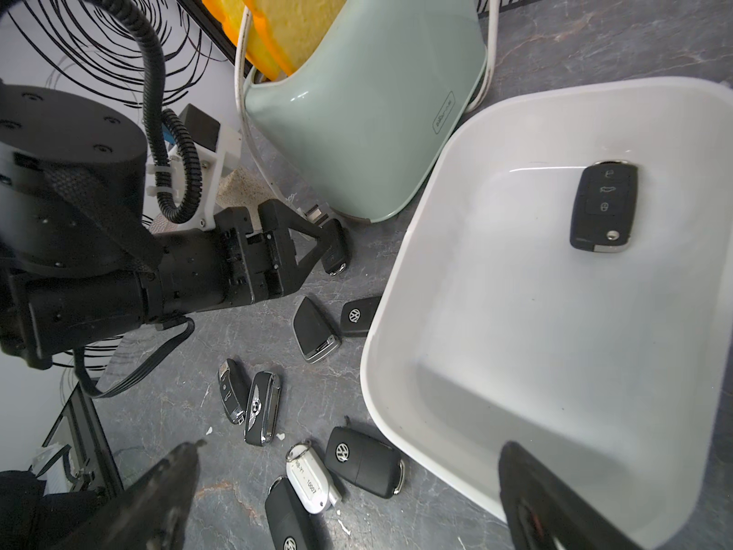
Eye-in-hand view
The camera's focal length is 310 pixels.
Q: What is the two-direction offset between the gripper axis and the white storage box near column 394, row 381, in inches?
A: Move 1.4 inches right and 3.6 inches down.
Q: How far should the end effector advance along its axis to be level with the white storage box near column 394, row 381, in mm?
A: Approx. 119 millimetres.
